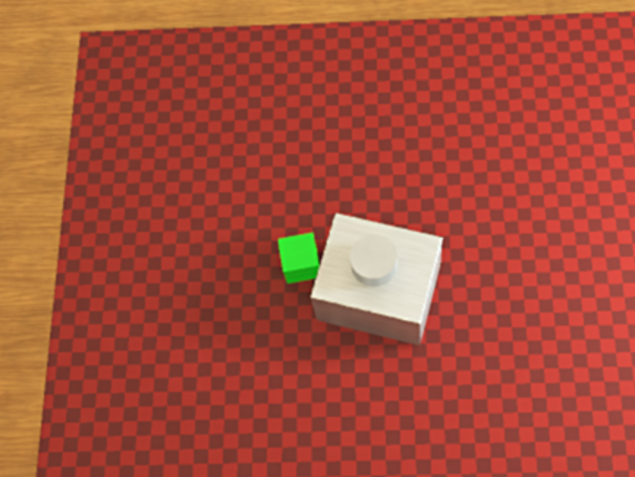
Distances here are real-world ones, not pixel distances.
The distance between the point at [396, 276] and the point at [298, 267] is 83 millimetres.
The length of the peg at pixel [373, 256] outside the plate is 18 millimetres.
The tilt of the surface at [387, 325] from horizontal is 90°.
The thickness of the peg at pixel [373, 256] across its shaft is 34 millimetres.
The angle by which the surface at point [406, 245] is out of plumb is 90°.
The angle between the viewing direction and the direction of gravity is 22°.
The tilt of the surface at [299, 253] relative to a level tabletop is 0°.
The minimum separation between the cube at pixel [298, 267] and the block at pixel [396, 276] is 6 millimetres.
